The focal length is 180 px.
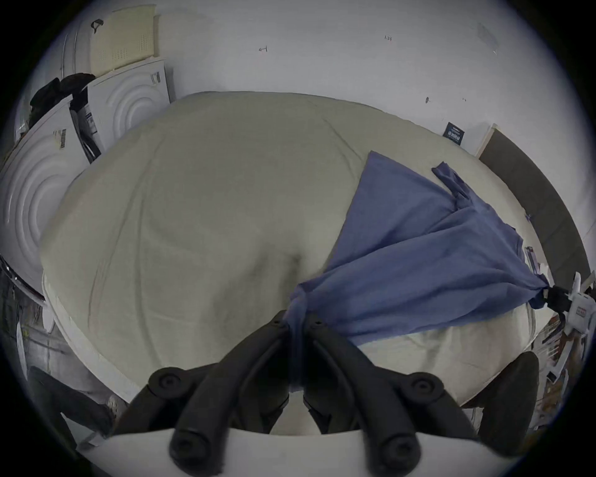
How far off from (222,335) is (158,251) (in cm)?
12.2

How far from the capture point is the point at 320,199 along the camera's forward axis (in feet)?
0.737

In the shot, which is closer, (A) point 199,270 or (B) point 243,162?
(A) point 199,270

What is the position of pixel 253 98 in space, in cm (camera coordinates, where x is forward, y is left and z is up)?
(58.2, 19.3, 60.6)

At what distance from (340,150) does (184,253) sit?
0.317 metres

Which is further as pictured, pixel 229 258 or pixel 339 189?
pixel 339 189

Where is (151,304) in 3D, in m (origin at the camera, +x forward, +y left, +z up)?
(0.130, 0.149, -0.066)

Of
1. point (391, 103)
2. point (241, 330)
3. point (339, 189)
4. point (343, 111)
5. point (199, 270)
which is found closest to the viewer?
point (241, 330)

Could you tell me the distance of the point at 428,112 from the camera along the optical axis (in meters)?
0.702

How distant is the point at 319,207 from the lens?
21.7 centimetres

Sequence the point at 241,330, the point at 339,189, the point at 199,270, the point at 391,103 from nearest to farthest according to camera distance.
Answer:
the point at 241,330 < the point at 199,270 < the point at 339,189 < the point at 391,103

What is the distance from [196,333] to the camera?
0.125 m

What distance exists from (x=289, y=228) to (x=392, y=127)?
0.641 m

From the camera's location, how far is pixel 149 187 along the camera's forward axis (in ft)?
0.712

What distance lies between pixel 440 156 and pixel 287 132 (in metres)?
0.532

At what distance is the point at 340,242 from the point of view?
0.190 meters

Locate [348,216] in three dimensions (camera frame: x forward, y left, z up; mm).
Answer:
(212, -62, 28)

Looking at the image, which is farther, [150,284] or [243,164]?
[243,164]

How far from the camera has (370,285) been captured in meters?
0.152

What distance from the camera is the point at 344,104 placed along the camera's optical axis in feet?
2.179

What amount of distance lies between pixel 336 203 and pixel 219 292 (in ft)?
0.571

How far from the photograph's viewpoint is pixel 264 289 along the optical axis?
0.156 m

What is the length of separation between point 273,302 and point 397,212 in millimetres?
200
